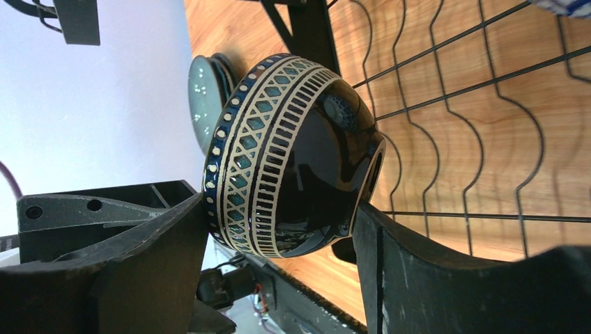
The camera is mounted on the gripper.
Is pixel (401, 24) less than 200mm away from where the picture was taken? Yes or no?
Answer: No
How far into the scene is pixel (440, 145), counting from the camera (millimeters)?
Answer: 254mm
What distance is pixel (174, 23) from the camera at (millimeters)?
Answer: 834mm
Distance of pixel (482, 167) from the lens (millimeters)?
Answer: 228mm
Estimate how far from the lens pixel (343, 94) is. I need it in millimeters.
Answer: 132mm
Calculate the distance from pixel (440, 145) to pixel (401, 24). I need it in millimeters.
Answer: 114mm
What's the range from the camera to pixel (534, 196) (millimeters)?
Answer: 203mm
